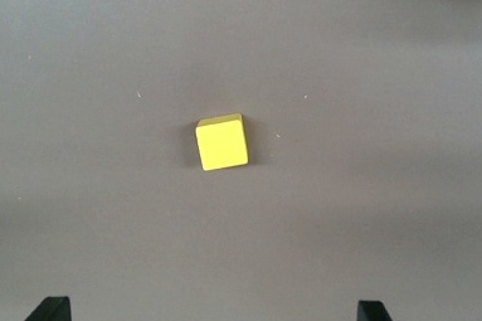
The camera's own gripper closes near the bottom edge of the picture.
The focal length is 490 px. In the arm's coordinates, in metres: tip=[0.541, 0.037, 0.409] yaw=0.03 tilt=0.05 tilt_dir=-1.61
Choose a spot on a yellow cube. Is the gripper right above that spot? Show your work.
Yellow cube: at (220, 134)
Going straight down, the gripper lands at: (238, 133)
Offset right in the picture ≈ -0.019 m
Offset up in the picture ≈ 0.000 m
Picture right, in the arm's axes = (cos(yaw), sin(yaw)) = (cos(0.03), sin(0.03)) = (1.000, 0.030)
Picture up, in the arm's axes = (-sin(yaw), cos(yaw)) = (-0.030, 1.000)
Move = offset right * picture right + offset up * picture up = -0.019 * (1.000, 0.030) + 0.000 * (-0.030, 1.000) = (-0.019, -0.001) m
New position = tip + move = (0.541, 0.037) + (-0.019, -0.001) = (0.522, 0.036) m
Length of the move = sqrt((-0.019)^2 + (-0.001)^2) = 0.019 m
Lined up (within 0.02 m)? 0.019 < 0.02, so yes
